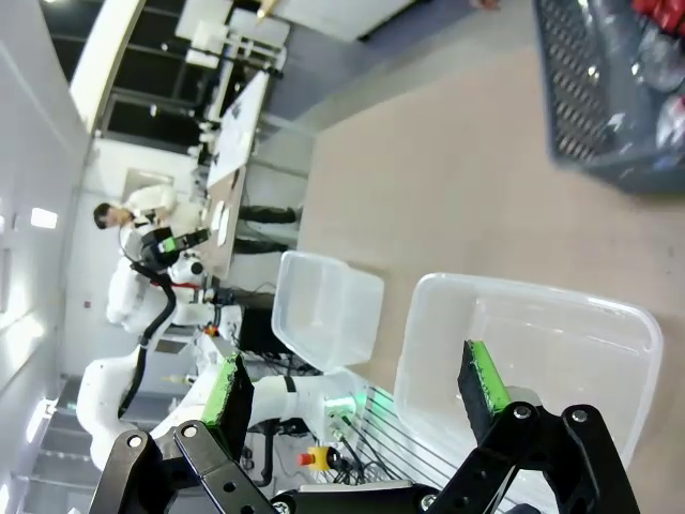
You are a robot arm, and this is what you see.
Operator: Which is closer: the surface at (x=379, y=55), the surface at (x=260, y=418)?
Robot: The surface at (x=260, y=418).
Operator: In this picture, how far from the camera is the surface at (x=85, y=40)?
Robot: 3.27 meters.
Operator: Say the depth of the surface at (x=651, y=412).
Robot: 0.29 meters.
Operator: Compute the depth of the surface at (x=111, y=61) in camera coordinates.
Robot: 3.51 meters.
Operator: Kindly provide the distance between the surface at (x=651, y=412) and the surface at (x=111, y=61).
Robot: 5.09 meters.
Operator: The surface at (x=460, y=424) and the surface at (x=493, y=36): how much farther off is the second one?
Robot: 0.99 meters.
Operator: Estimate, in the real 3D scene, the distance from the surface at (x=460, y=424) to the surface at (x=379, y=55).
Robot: 2.52 meters.
